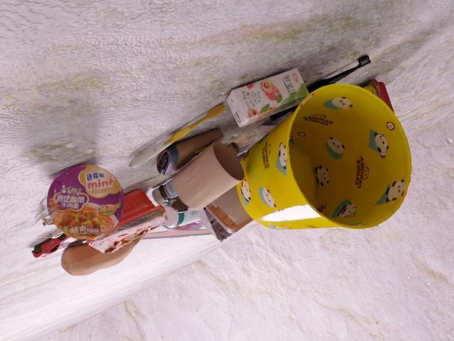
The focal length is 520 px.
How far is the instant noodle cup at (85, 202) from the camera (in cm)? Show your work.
Opposite edges: (46, 201), (123, 201)
Actual span across the line of sight ~ 12.0 cm
Apparent span = 123 - 46 = 77 px
Depth = focal length * actual span / apparent span = 520 * 12.0 / 77 = 81.0 cm
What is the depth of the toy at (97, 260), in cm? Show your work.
Opposite edges: (62, 266), (141, 238)
Actual span across the line of sight ~ 20.8 cm
Apparent span = sqrt((141 - 62)**2 + (266 - 238)**2) = 84 px
Depth = focal length * actual span / apparent span = 520 * 20.8 / 84 = 128.8 cm
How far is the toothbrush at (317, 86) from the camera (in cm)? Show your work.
Opposite edges: (269, 118), (369, 56)
Actual span across the line of sight ~ 21.8 cm
Apparent span = sqrt((369 - 269)**2 + (118 - 56)**2) = 118 px
Depth = focal length * actual span / apparent span = 520 * 21.8 / 118 = 96.1 cm
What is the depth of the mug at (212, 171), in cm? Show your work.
Opposite edges: (172, 206), (239, 160)
Actual span across the line of sight ~ 14.8 cm
Apparent span = sqrt((239 - 172)**2 + (206 - 160)**2) = 81 px
Depth = focal length * actual span / apparent span = 520 * 14.8 / 81 = 95.0 cm
